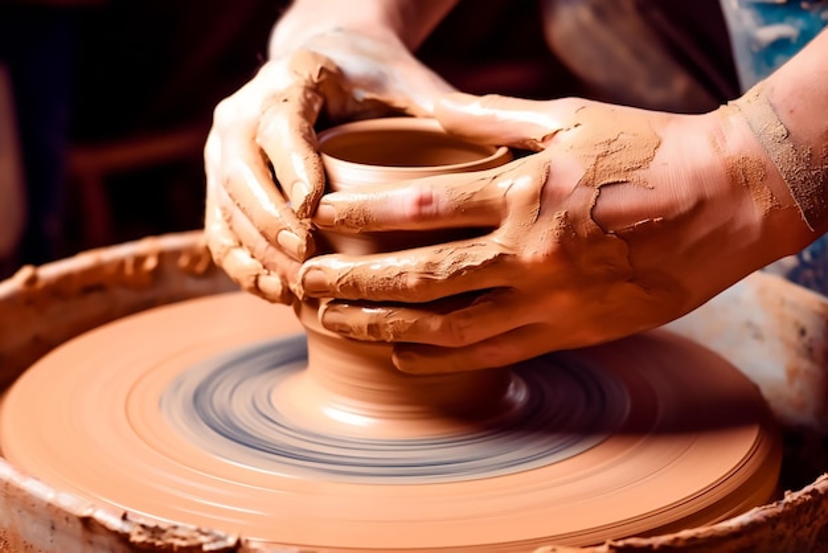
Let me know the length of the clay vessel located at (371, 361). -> roughly 0.125 metres
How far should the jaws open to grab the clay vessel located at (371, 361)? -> roughly 0.087 metres
